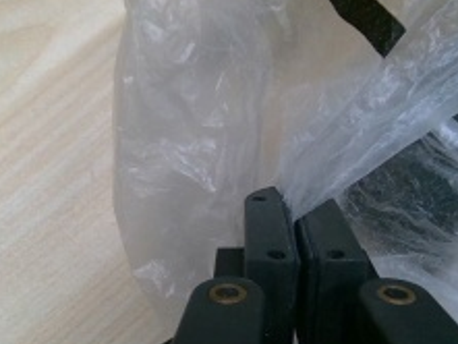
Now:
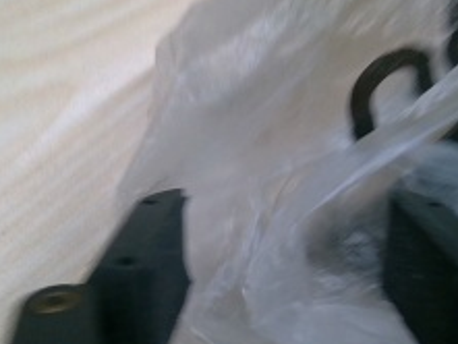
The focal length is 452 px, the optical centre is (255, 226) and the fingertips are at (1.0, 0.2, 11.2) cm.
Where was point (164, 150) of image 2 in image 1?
[144, 87]
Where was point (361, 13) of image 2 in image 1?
out of view
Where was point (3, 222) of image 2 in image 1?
out of view
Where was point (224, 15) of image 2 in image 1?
out of view
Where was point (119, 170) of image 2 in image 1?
[101, 113]
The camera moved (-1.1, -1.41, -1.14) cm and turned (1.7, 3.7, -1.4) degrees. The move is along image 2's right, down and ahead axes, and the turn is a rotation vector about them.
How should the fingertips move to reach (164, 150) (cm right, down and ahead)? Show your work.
Match in image 1: (144, 87)
Lens distortion: small
With the camera's turn undone = (144, 87) rotated by (-1.7, -3.7, 1.4) degrees = (117, 96)
Parallax in y = 96 − 150 = -54 px
Pixels from centre = 96 − 226 = -130 px
Depth = (focal length × move down − pixels from centre × move ahead) / parallax = (452 × (-1.41) − (-130) × (-1.14)) / (-54) = (-637.32 − 148.2) / (-54) = -785.52 / (-54) = 14.5 cm
Right of the camera = (x − centre x) × depth / focal length = (164 − 255) × 14.5 / 452 = -2.9 cm
Down from the camera = (y − centre y) × depth / focal length = (150 − 226) × 14.5 / 452 = -2.4 cm
Offset = (right, down, depth) − fingertips = (-2.9, -2.4, 14.5) − (1.0, 0.2, 11.2) = (-3.9, -2.6, 3.3) cm
Is that point where the fingertips would close? no
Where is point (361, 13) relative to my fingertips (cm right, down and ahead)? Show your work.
Match in image 1: out of view, so can't triangulate
Depth by eye ≈ 17.8 cm
Right of the camera = (x − centre x) × depth / focal length = (361 − 255) × 17.8 / 452 = 4.2 cm
Down from the camera = (y − centre y) × depth / focal length = (13 − 226) × 17.8 / 452 = -8.4 cm
Offset = (right, down, depth) − fingertips = (4.2, -8.4, 17.8) − (1.0, 0.2, 11.2) = (3.2, -8.6, 6.6) cm
Is that point where the fingertips would close? no
